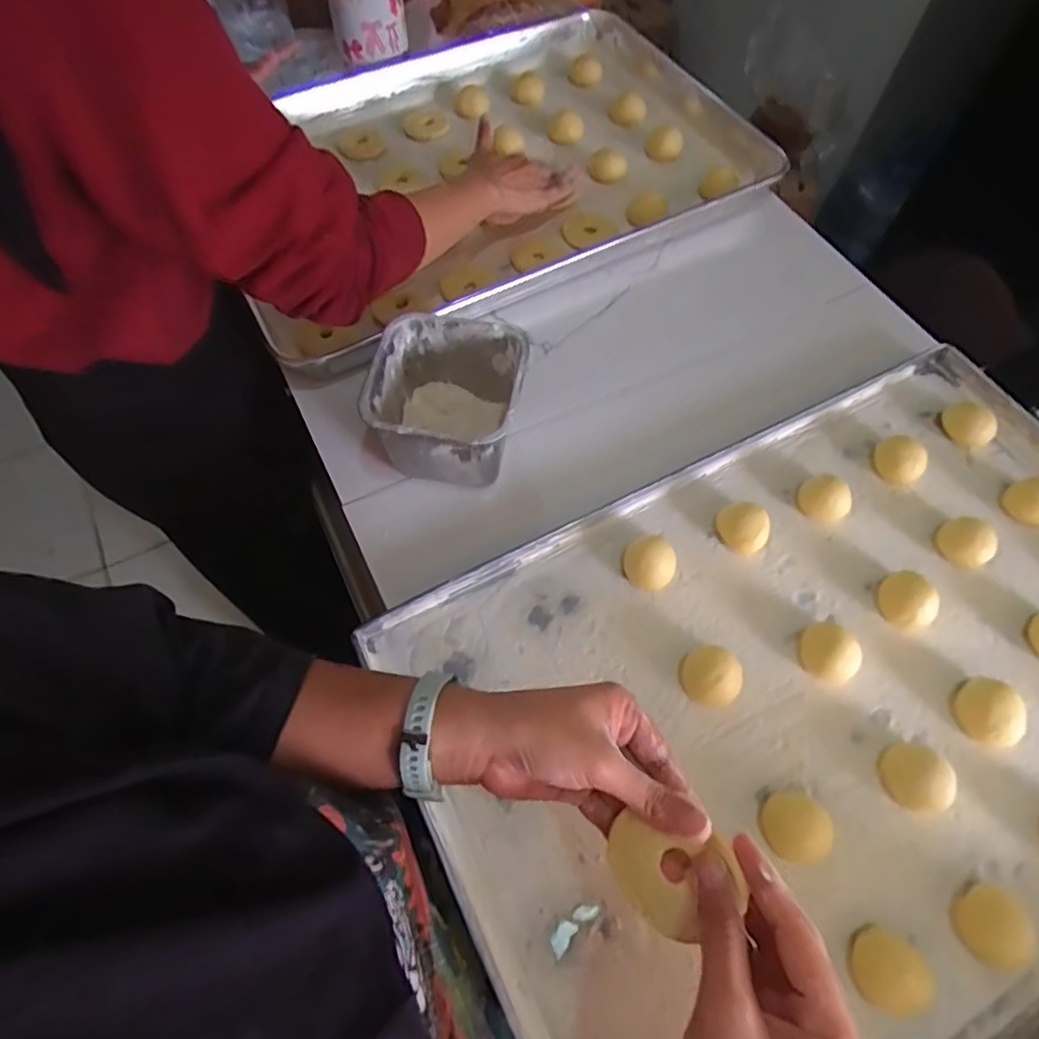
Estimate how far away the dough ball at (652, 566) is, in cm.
49.0
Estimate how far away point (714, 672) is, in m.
0.43
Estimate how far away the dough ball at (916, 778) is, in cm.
42.2
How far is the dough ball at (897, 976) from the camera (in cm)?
37.0
